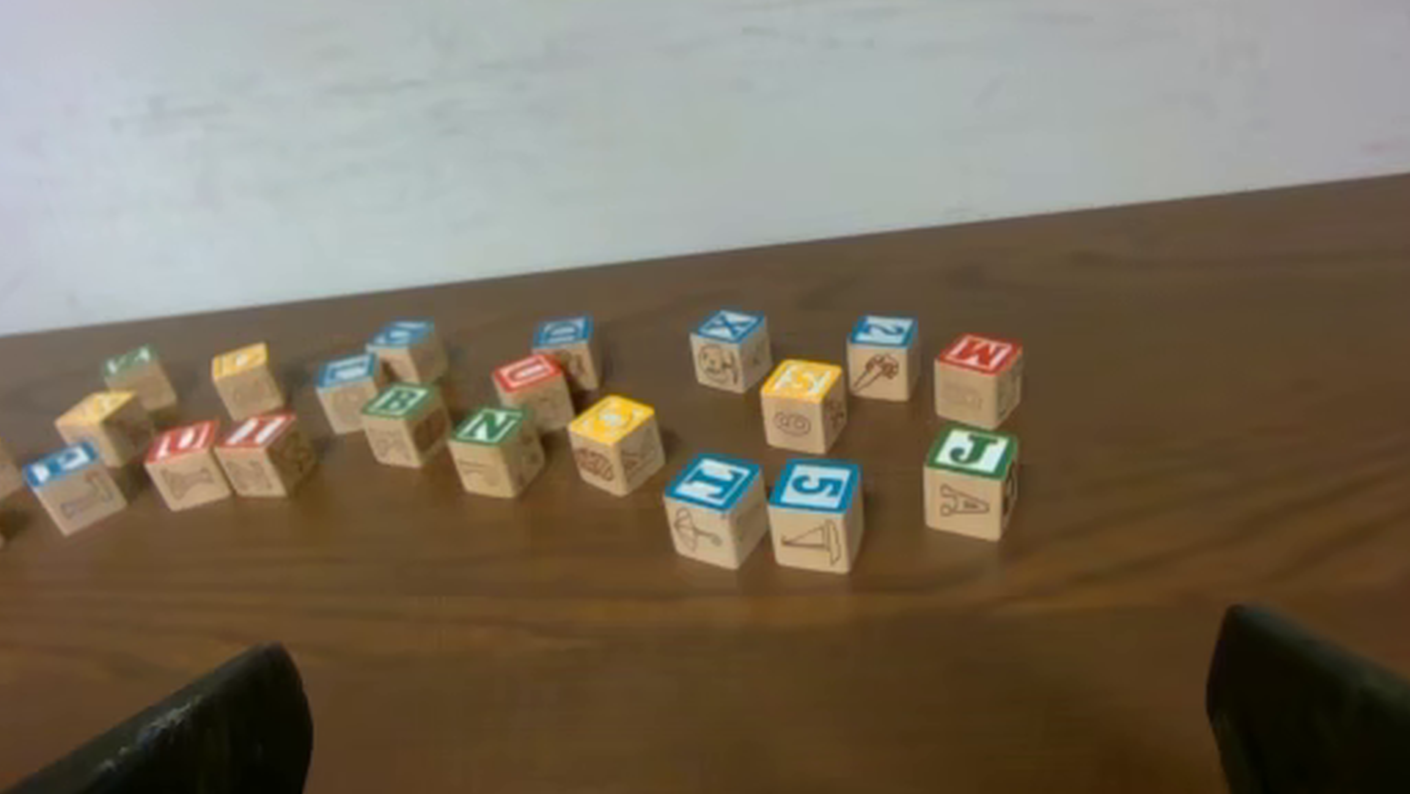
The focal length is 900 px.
Q1. Please check if the yellow-faced cube at (617, 440)'s width goes beyond 3.8 inches.
A1. no

